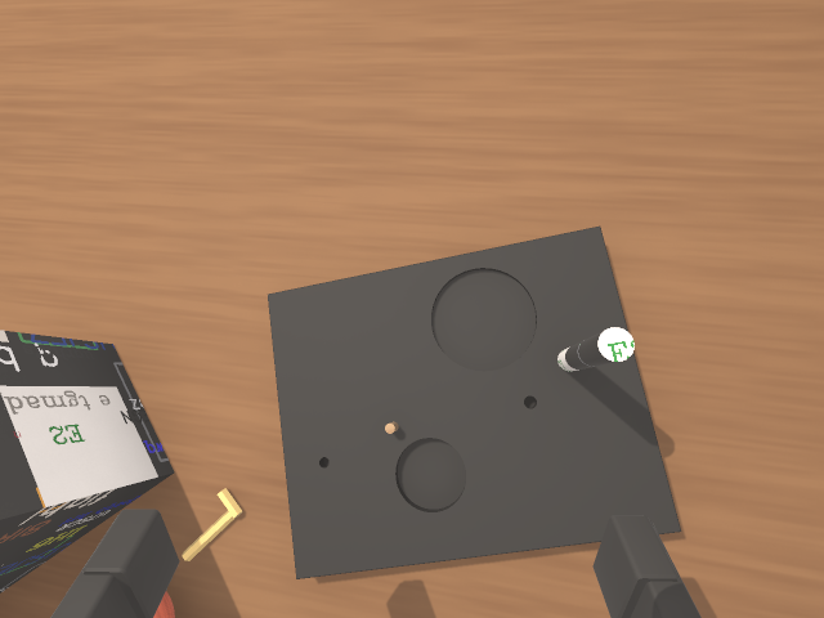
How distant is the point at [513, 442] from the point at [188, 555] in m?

0.162 m.

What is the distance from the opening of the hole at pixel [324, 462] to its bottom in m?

0.006 m.

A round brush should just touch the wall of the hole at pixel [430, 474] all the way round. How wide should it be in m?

0.031 m.

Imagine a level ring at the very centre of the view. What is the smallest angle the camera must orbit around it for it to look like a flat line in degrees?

77°.

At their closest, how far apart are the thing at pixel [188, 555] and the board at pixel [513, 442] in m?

0.029 m.

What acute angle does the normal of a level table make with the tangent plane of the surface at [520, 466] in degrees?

90°.

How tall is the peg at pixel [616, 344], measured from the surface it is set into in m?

0.068 m.

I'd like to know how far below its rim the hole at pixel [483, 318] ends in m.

0.003 m.

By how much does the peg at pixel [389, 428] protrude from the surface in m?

0.008 m.

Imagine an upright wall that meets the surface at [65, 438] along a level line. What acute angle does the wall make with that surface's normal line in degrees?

90°.

